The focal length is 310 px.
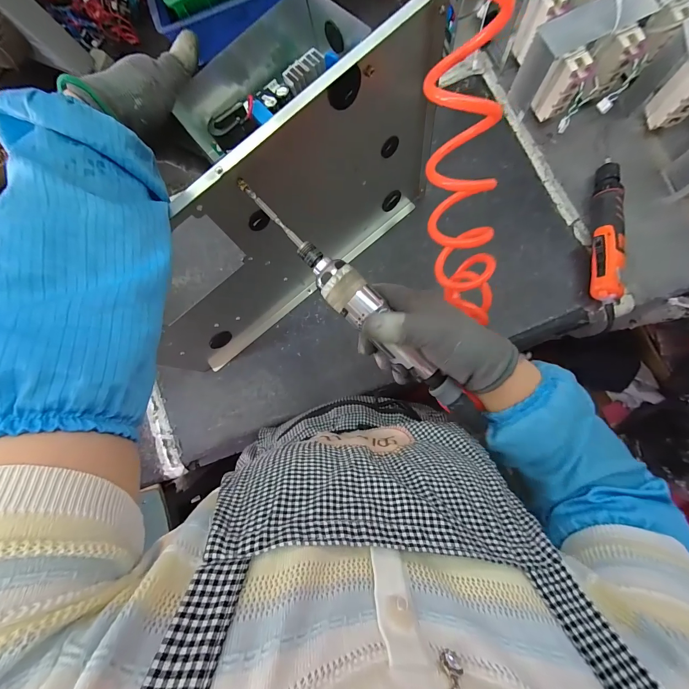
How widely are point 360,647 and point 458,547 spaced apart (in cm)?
8.0

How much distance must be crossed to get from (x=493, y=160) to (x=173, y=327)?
674 mm

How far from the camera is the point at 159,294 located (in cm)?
24.2

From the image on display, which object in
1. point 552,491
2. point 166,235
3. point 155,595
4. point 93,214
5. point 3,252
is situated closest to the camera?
point 155,595

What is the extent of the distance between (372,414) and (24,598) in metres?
0.332

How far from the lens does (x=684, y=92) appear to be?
1.646 feet

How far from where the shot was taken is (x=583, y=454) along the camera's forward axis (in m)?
0.281

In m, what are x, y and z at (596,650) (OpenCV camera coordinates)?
(0.128, 0.156, 0.160)

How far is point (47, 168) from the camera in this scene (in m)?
0.223

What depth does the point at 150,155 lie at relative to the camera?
28.2 centimetres

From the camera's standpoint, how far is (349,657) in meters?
0.140

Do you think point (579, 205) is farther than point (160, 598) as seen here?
Yes

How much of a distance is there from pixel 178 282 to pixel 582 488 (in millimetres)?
687

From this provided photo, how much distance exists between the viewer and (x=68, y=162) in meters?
0.235

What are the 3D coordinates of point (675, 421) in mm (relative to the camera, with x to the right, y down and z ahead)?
(869, 202, 823)

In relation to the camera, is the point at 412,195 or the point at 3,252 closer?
the point at 3,252

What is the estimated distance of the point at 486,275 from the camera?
322 mm

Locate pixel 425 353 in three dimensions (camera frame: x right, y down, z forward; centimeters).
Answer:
(7.3, 0.8, 28.2)

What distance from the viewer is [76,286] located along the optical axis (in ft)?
0.690

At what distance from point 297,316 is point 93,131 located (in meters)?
0.370

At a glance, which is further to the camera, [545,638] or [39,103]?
[39,103]

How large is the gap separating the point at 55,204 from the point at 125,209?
0.040 m

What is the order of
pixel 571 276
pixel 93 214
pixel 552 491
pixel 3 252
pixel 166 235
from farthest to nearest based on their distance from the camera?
pixel 571 276
pixel 552 491
pixel 166 235
pixel 93 214
pixel 3 252
